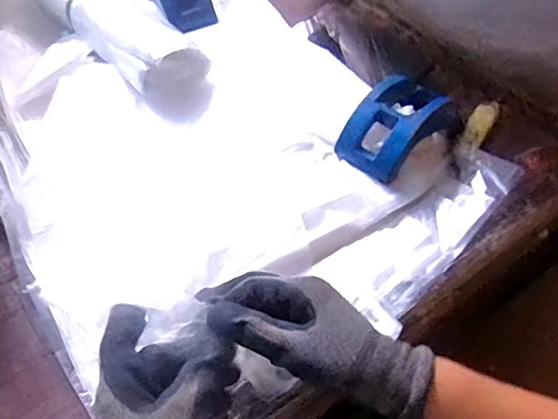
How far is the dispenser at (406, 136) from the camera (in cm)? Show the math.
Edges: (347, 163), (444, 94)
Real span ≈ 11.2 cm
Apparent span = sqrt((444 - 347)^2 + (163 - 94)^2) = 119 px
Focal length ≈ 560 px
Depth = focal length * real span / apparent span = 560 * 11.2 / 119 = 52.7 cm
